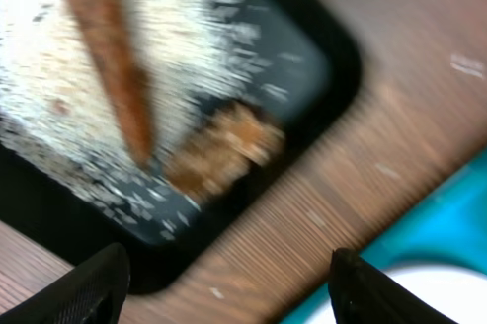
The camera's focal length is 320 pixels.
Q1. If a spotlight crossed the photo starting at the left edge, would it light the teal tray at x=447, y=233 before or after lighting the centre?
A1. after

Q2. Placing a thin print of this photo face down on a lightbox and looking down through the paper, which side would the teal tray at x=447, y=233 appear on: left or right?
A2. left

